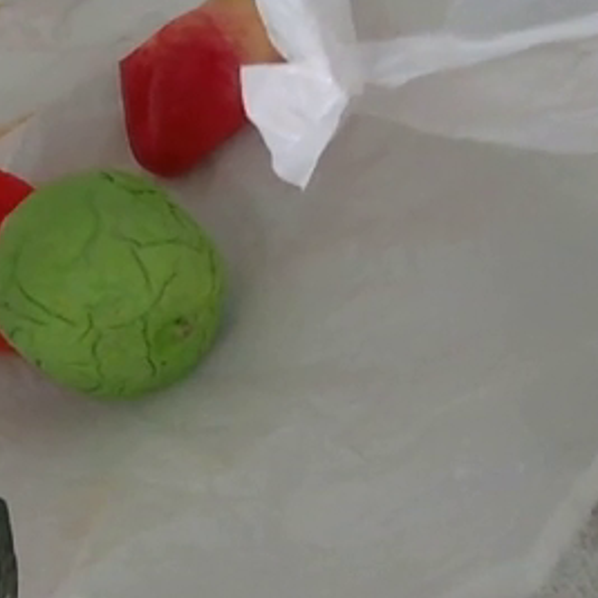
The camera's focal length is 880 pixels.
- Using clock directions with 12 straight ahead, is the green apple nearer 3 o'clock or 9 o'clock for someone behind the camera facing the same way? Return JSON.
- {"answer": "9 o'clock"}
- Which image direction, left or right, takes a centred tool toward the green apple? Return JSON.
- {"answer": "left"}
